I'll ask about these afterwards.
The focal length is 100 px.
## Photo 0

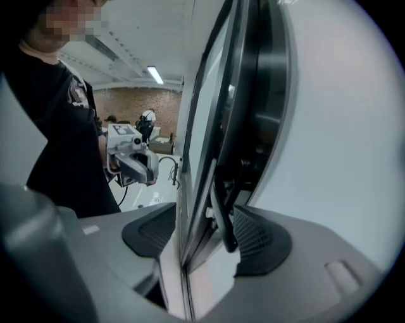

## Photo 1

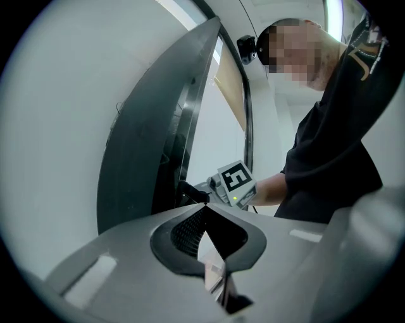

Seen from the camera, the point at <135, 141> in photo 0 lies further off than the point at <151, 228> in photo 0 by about 15.3cm.
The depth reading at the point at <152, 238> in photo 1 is 5.2cm.
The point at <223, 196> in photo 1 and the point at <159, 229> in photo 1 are 15.9cm apart.
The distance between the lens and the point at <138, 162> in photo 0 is 16.1cm.
